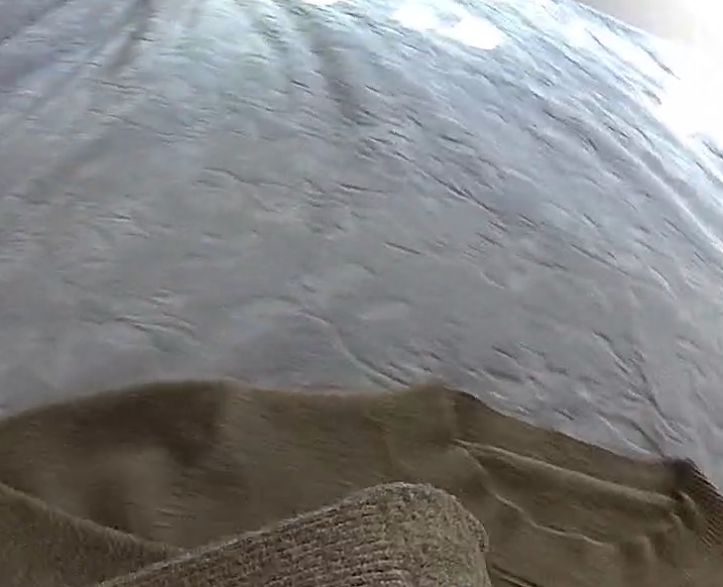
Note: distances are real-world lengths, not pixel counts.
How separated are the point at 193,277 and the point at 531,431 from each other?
7.53 inches

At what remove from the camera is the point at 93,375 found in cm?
26.7

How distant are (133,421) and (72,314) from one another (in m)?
0.077

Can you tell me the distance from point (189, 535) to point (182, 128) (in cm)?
32.0

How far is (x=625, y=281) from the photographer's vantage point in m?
0.407

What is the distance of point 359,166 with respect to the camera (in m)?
0.446

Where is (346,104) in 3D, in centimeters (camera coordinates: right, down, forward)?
(-1.8, -16.3, 52.4)

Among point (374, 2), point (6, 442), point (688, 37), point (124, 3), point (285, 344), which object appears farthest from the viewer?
point (688, 37)

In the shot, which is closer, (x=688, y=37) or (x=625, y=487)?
(x=625, y=487)

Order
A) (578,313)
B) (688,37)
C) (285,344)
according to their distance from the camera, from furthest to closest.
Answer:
(688,37), (578,313), (285,344)

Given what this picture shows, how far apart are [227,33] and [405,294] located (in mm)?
419

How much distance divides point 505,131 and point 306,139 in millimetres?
193

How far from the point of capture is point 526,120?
0.590m

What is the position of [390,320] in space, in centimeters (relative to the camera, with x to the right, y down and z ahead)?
(1.5, 1.4, 32.9)

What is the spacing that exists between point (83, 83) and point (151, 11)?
182mm

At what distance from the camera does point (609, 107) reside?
0.695 m

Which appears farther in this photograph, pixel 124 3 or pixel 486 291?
pixel 124 3

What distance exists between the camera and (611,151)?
0.586m

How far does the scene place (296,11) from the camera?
27.71 inches

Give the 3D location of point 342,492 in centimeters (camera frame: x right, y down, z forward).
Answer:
(-0.9, 8.0, 24.5)

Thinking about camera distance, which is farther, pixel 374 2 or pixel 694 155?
pixel 374 2

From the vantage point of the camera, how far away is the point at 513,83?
668 millimetres

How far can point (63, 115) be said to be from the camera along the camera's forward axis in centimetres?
44.1
